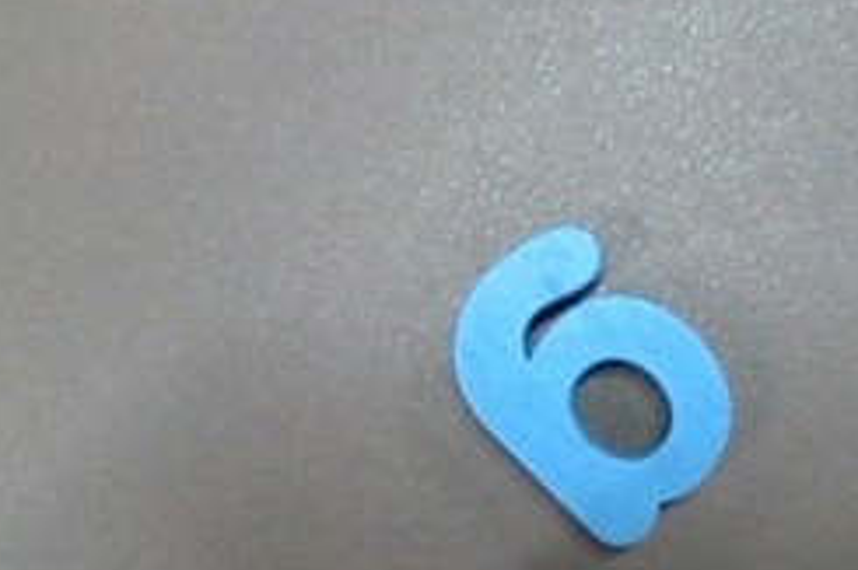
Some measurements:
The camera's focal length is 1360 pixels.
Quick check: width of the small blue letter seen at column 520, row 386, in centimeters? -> 2.2
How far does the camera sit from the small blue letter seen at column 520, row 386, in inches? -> 5.8
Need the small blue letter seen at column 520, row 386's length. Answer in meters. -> 0.032
